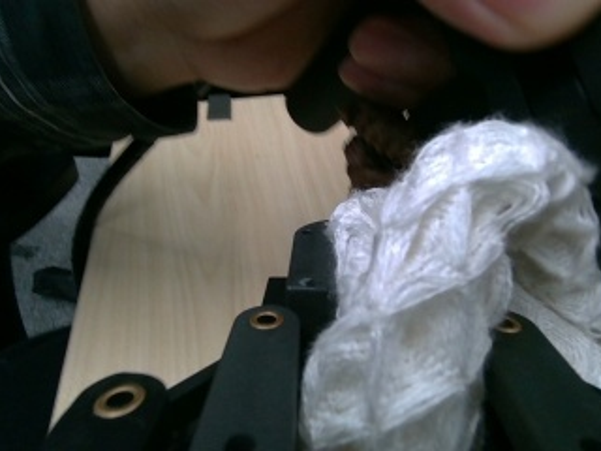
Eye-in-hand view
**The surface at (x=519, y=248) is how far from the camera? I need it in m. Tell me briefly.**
Looks like 0.075m.

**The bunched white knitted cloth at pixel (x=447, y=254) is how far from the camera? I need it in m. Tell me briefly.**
Looks like 0.059m.

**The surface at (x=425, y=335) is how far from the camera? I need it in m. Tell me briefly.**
Looks like 0.059m.

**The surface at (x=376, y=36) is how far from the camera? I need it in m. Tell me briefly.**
Looks like 0.099m.

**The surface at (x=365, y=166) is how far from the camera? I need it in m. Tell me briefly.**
Looks like 0.126m.

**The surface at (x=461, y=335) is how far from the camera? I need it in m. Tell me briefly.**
Looks like 0.060m.

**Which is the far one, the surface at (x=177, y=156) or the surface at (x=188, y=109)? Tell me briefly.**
Looks like the surface at (x=177, y=156).

